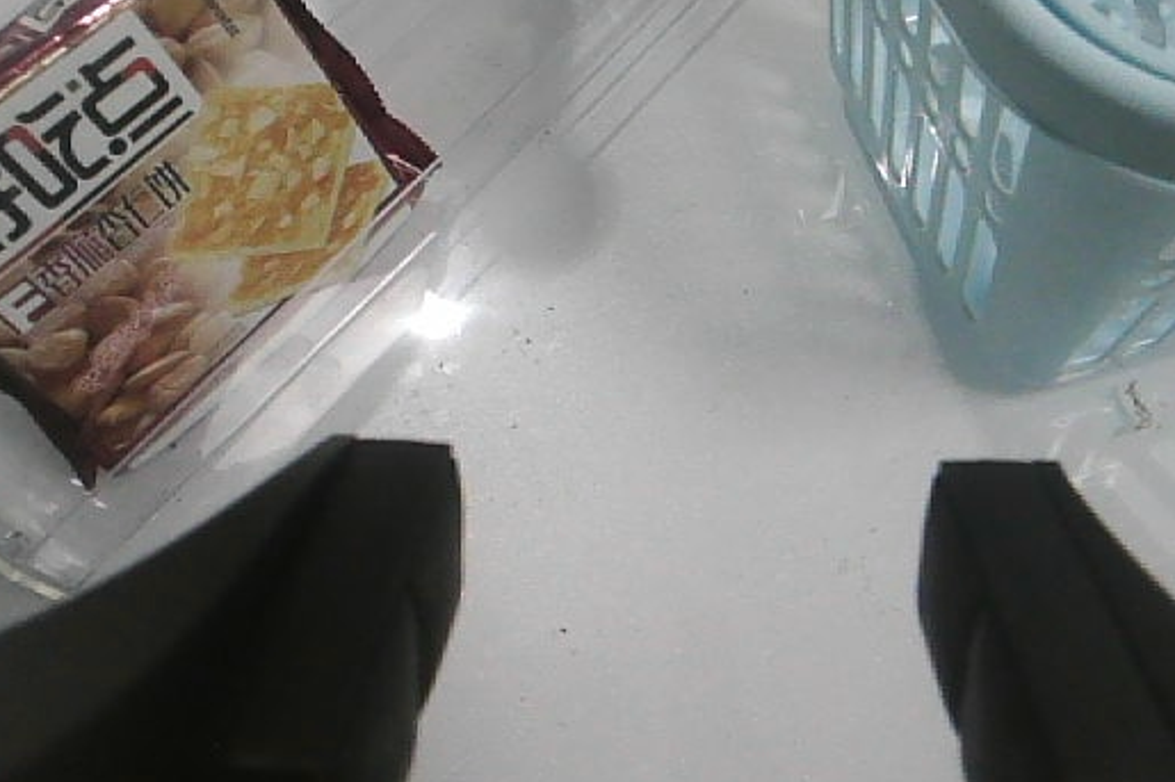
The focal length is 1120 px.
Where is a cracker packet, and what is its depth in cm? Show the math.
Location: (188, 158)
Edge pixels: (13, 21), (275, 319)
Span in the image = sqrt((275 - 13)^2 + (319 - 21)^2) = 397 px
Physical span: about 11.3 cm
Distance = focal length * physical span / span in the image = 1120 * 11.3 / 397 = 31.9 cm
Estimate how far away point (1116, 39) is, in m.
0.21
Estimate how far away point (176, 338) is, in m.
0.34
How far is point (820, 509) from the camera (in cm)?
35.3
